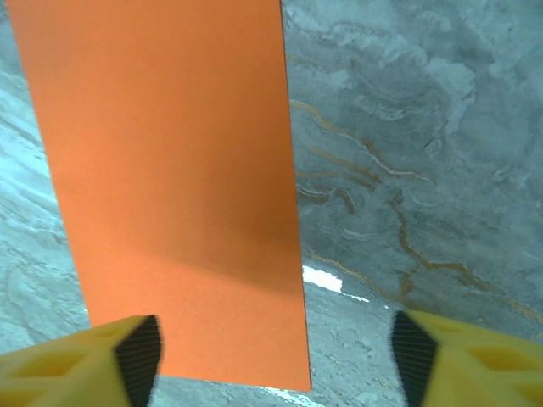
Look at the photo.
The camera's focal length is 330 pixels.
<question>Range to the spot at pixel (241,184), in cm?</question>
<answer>Looks like 11 centimetres.</answer>
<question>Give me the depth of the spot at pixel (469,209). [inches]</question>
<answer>About 3 inches from the camera.</answer>
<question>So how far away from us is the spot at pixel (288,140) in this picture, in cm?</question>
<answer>Approximately 10 centimetres.</answer>
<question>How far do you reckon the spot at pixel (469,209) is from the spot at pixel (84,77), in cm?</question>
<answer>Straight line: 13 centimetres.</answer>
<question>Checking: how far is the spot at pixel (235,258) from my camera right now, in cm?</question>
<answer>Roughly 11 centimetres.</answer>
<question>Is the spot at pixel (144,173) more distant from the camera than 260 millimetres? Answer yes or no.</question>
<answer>No</answer>
